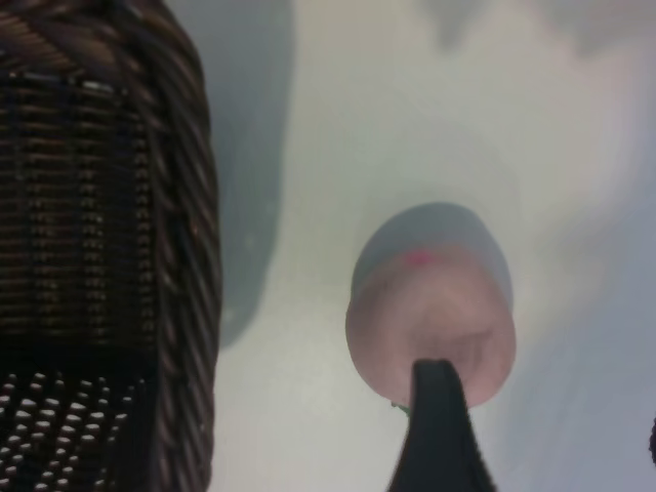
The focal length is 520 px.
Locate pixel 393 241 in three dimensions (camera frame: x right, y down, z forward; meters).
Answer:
(0.030, 0.003, 0.257)

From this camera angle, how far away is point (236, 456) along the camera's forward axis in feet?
0.93

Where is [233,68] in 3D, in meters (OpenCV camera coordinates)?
(-0.046, -0.079, 0.249)

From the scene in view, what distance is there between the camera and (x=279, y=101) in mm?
249

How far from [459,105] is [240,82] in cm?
10.3

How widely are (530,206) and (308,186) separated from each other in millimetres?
106

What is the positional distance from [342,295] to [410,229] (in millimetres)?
47

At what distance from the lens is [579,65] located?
0.24m

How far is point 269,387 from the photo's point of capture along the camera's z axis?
0.900 feet

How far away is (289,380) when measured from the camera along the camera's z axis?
27.3 cm

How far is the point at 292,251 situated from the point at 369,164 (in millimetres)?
57

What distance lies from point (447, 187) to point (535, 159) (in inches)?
1.65

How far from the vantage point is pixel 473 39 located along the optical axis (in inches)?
9.44

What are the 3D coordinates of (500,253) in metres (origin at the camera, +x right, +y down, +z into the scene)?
(0.082, 0.009, 0.256)

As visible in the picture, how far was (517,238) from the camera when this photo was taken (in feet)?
0.83

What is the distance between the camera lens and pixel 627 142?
243 mm

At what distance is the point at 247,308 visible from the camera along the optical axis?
0.880 ft

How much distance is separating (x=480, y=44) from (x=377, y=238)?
0.10 metres
